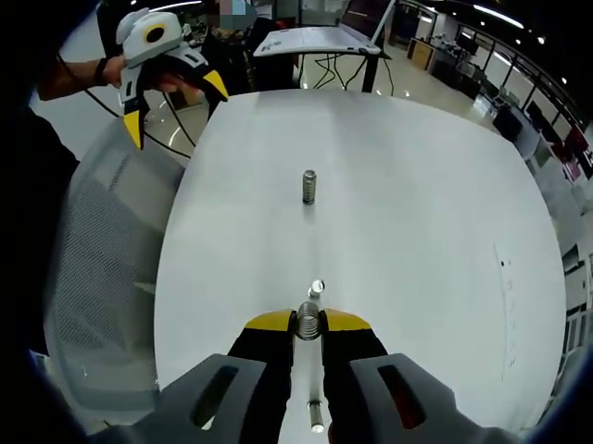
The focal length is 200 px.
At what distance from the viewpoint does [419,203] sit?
26.7cm

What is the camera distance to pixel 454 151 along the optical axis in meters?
0.335

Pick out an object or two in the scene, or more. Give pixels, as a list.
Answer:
- coiled wire spring (308,320)

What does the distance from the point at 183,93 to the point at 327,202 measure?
241.9cm

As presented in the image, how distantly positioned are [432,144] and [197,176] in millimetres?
471

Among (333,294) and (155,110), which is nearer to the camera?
(333,294)

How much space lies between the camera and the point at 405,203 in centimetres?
26.6

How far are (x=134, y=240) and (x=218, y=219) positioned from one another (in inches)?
6.13

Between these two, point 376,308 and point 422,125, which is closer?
point 376,308

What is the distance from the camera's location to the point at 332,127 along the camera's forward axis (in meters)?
0.341

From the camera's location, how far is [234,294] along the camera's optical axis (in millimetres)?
211

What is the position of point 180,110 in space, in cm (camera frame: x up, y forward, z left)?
(142.3, 174.6, 151.8)

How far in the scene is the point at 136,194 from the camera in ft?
0.736

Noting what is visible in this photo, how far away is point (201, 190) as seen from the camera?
27.6cm

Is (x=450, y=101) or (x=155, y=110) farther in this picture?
(x=450, y=101)

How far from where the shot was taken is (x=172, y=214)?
0.258 metres

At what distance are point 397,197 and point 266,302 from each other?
233mm

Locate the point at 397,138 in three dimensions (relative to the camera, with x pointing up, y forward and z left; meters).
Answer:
(0.177, 0.335, -0.190)
